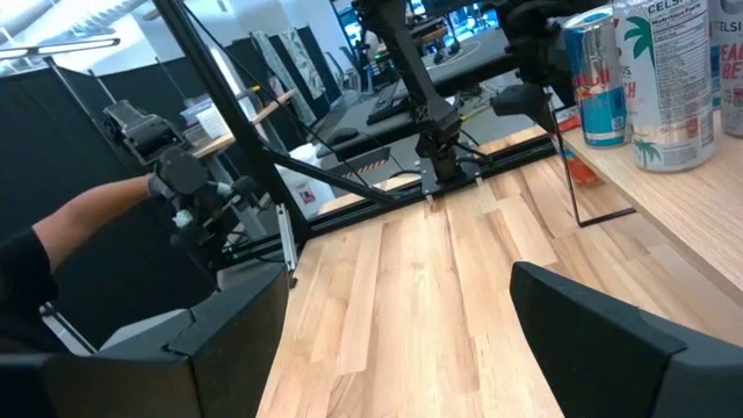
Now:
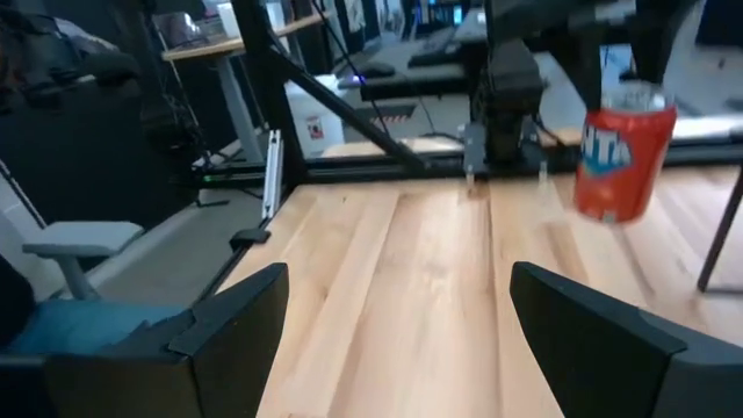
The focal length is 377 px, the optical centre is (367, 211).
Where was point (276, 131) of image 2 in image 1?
[281, 204]
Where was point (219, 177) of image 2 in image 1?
[243, 252]
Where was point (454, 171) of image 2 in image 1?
[416, 196]
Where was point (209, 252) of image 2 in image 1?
hidden
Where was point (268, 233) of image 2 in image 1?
[295, 279]
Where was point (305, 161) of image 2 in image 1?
[307, 221]
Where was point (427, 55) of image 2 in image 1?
[380, 111]
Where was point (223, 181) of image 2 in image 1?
[246, 255]
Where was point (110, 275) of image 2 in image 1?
hidden
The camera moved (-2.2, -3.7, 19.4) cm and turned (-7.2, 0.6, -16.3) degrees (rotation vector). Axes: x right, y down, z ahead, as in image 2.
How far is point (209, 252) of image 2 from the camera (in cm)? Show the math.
Same point in image 1: hidden, so can't triangulate
Depth ~ 209.5 cm
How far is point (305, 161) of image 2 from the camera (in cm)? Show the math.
Same point in image 1: (307, 221)
Lens distortion: small
Without the rotation = (307, 221) rotated by (7.2, -0.6, 16.3) degrees = (309, 156)
Disparity in y = 156 - 161 = -5 px, too small to triangulate
Depth ~ 71.1 cm
